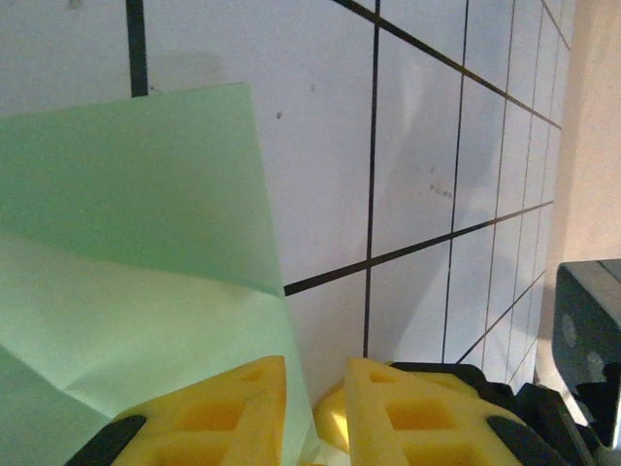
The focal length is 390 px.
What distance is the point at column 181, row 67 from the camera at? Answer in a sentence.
From the viewpoint of this photo, the point at column 181, row 67 is 9.2 cm away.
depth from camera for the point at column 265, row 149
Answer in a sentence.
The distance from the camera to the point at column 265, row 149 is 11.6 cm.
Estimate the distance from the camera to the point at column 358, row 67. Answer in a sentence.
The point at column 358, row 67 is at a depth of 14.7 cm.
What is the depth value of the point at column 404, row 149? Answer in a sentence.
The distance from the camera to the point at column 404, row 149 comes out to 18.2 cm.
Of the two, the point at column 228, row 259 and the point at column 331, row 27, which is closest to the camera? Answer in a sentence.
When the point at column 228, row 259 and the point at column 331, row 27 are compared by distance to the camera, the closer is the point at column 228, row 259.
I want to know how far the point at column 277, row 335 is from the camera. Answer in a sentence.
From the look of it, the point at column 277, row 335 is 12.9 cm from the camera.
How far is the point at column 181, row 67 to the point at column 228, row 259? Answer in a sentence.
In the real scene, the point at column 181, row 67 and the point at column 228, row 259 are separated by 5.1 cm, point to point.
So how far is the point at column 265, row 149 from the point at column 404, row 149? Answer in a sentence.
The point at column 265, row 149 and the point at column 404, row 149 are 9.0 cm apart.
